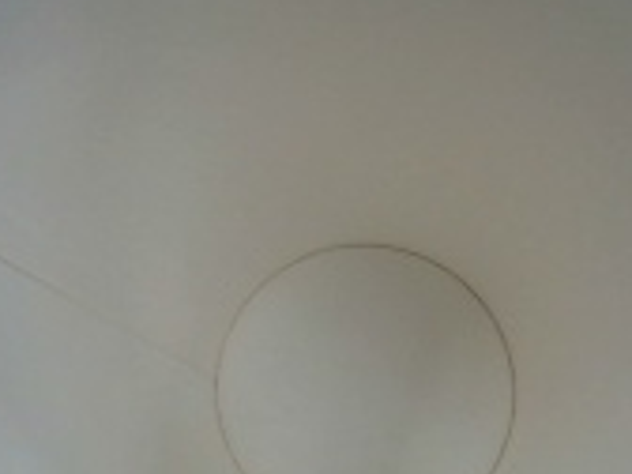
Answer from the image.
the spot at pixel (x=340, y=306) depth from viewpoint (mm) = 156
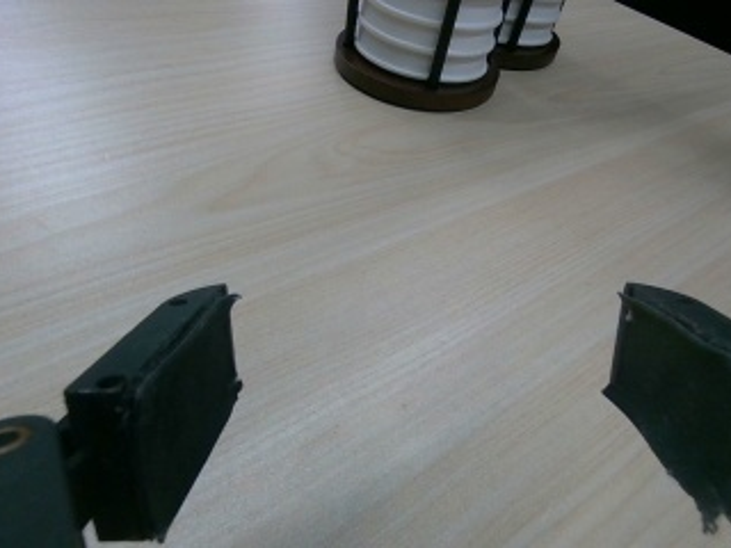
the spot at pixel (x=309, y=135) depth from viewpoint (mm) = 251
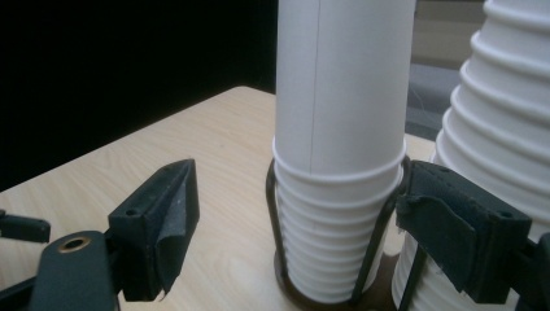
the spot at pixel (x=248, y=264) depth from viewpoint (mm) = 291
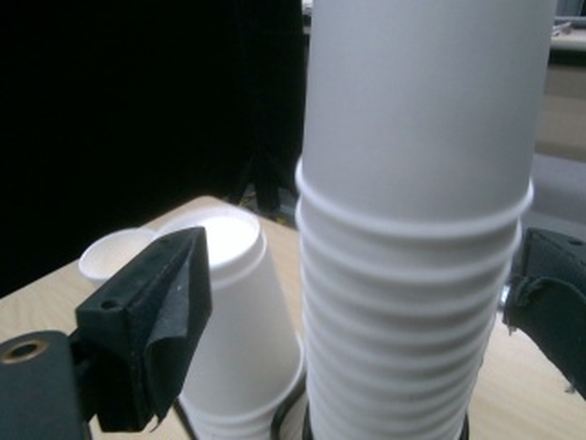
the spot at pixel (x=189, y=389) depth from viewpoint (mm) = 247
